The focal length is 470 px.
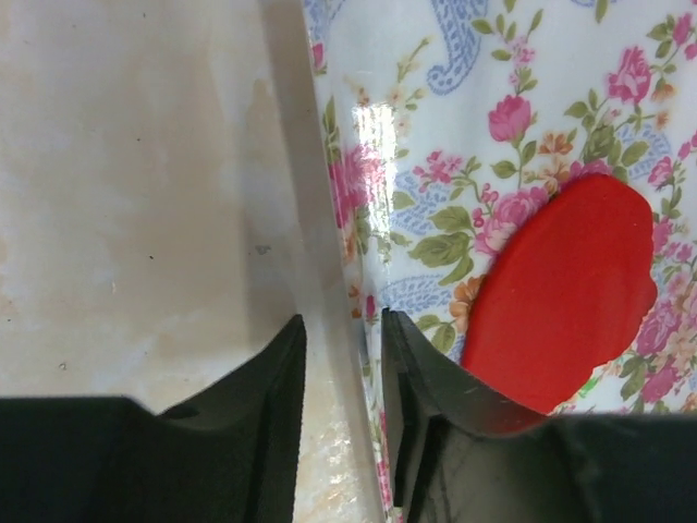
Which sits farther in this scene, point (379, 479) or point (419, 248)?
point (379, 479)

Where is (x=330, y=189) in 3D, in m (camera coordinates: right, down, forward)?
(-0.005, -0.021, 0.136)

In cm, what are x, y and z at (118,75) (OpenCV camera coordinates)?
(-5.3, -4.3, 10.8)

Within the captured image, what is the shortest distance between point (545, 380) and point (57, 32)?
20.4 centimetres

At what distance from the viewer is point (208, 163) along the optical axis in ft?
0.40

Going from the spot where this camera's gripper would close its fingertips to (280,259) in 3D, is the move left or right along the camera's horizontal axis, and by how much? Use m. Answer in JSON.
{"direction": "left", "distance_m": 0.020}

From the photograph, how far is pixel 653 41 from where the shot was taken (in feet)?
0.52

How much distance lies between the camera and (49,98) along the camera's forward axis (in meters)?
0.10

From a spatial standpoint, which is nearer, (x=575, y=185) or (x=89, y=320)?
(x=89, y=320)

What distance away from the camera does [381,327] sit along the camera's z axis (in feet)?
0.48

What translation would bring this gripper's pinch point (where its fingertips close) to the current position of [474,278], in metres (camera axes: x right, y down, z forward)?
(0.044, -0.013, 0.017)

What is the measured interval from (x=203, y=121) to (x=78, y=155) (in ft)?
0.10

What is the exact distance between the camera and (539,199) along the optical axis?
0.16m

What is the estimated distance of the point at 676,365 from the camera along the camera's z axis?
0.24 meters

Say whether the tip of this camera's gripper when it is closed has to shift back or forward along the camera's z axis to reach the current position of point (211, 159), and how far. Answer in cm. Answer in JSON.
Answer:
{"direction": "back", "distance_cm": 2.8}

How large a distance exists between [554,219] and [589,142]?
0.096 ft

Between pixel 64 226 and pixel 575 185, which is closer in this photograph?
pixel 64 226

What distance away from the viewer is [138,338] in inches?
5.21

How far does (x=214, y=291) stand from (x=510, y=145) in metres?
0.10

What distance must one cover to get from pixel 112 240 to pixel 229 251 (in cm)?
3.0

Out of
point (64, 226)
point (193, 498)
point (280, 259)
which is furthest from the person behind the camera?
point (280, 259)

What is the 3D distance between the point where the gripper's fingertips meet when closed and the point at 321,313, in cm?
1.0

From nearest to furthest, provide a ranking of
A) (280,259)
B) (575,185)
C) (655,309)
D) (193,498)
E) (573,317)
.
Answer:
(193,498) → (280,259) → (575,185) → (573,317) → (655,309)

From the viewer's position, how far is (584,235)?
0.17m

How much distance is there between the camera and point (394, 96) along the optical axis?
0.431 ft

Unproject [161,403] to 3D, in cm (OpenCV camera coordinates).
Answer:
(-5.7, 4.3, 14.3)

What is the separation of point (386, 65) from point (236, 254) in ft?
0.22
